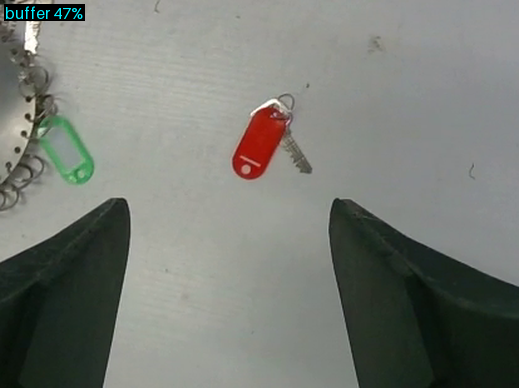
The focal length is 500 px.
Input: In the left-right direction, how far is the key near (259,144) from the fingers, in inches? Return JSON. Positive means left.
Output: {"left_in": -0.7}
